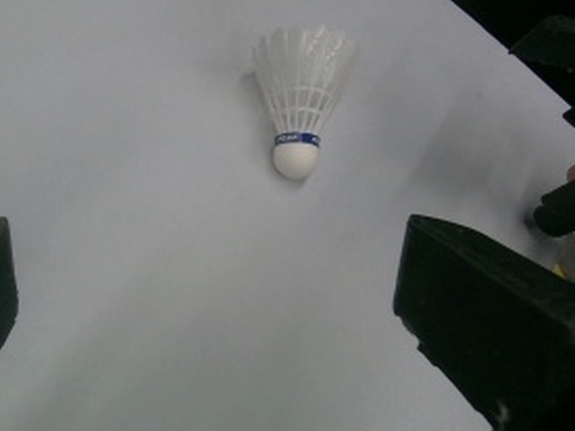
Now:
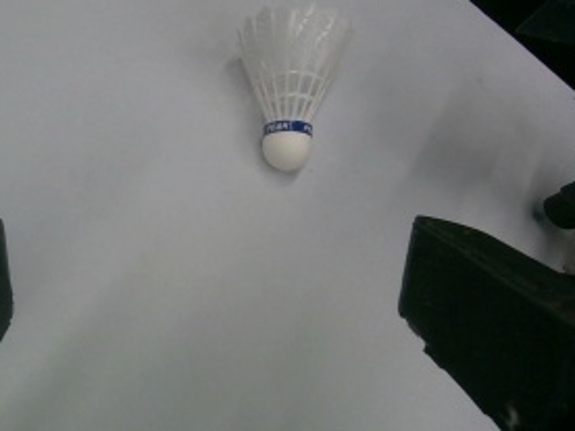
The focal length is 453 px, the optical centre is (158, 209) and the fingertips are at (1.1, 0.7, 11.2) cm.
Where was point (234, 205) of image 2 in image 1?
[246, 209]
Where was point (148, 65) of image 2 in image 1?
[169, 78]
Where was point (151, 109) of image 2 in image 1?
[171, 119]
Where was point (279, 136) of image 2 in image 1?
[289, 147]
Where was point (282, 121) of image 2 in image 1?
[292, 133]
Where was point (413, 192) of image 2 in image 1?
[412, 198]
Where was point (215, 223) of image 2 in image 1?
[228, 226]
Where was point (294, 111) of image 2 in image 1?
[303, 124]
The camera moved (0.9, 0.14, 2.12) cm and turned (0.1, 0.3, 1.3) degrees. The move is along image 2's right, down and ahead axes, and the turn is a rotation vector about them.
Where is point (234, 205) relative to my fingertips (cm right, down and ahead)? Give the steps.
Match in image 1: (246, 209)
Lens distortion: small
Without the rotation = (246, 209) rotated by (-0.1, -0.3, -1.3) degrees = (244, 208)
Shift in x = 244 - 234 = 10 px
Pixels from centre = 244 - 158 = 86 px
Depth = (focal length × move right - pixels from centre × move ahead) / shift = (453 × 0.9 - 86 × 2.12) / 10 = (407.7 - 182.32) / 10 = 225.38 / 10 = 22.5 cm
Right of the camera = (x - centre x) × depth / focal length = (234 - 158) × 22.5 / 453 = 3.8 cm
Down from the camera = (y - centre y) × depth / focal length = (205 - 209) × 22.5 / 453 = -0.2 cm
From the fingertips = (right, down, depth) - fingertips = (3.8, -0.2, 22.5) - (1.1, 0.7, 11.2) = (2.7, -0.9, 11.3) cm
Would closing now pinch that exact spot? no
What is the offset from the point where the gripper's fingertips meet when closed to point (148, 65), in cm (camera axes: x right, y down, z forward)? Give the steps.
Match in image 1: (169, 78)
Lens distortion: small
Without the rotation = (169, 78) rotated by (-0.1, -0.3, -1.3) degrees = (164, 79)
Shift in x = 164 - 148 = 16 px
Pixels from centre = 164 - 158 = 6 px
Depth = (focal length × move right - pixels from centre × move ahead) / shift = (453 × 0.9 - 6 × 2.12) / 16 = (407.7 - 12.72) / 16 = 394.98 / 16 = 24.7 cm
Right of the camera = (x - centre x) × depth / focal length = (148 - 158) × 24.7 / 453 = -0.5 cm
Down from the camera = (y - centre y) × depth / focal length = (65 - 209) × 24.7 / 453 = -7.9 cm
From the fingertips = (right, down, depth) - fingertips = (-0.5, -7.9, 24.7) - (1.1, 0.7, 11.2) = (-1.6, -8.6, 13.5) cm
Would closing now pinch that exact spot? no
